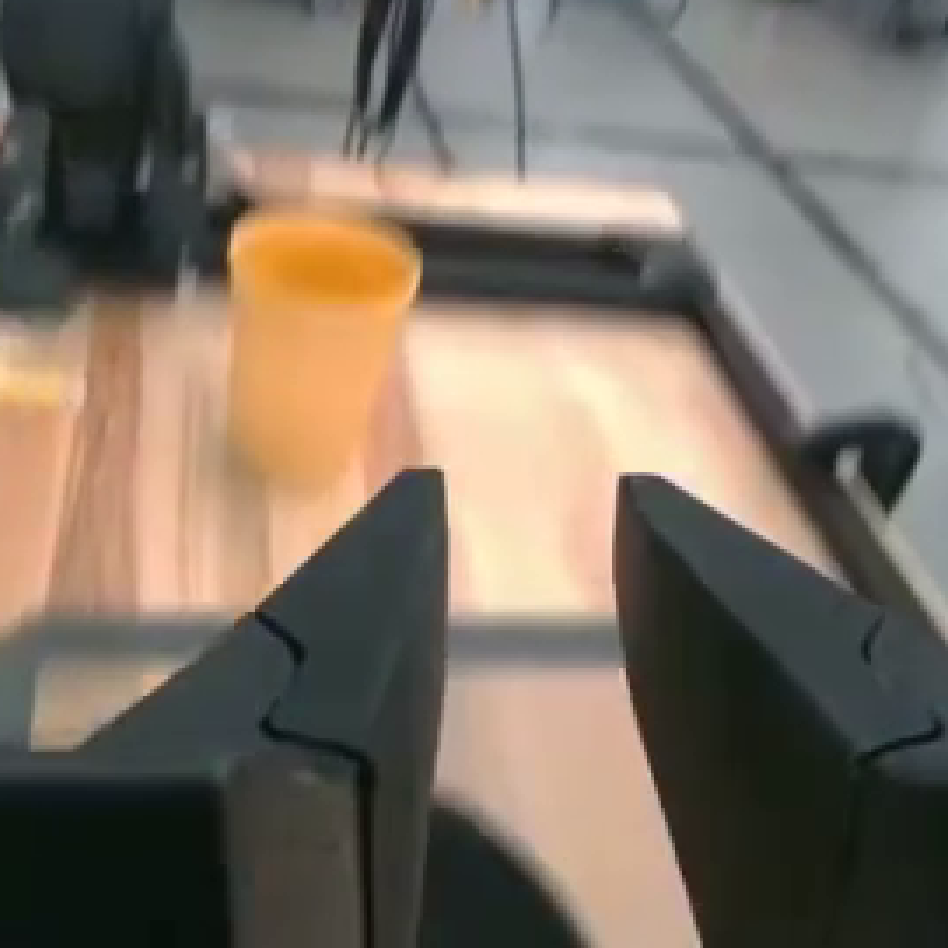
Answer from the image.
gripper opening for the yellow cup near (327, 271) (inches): 2.8
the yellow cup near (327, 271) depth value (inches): 19.6
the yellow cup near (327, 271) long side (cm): 11.9
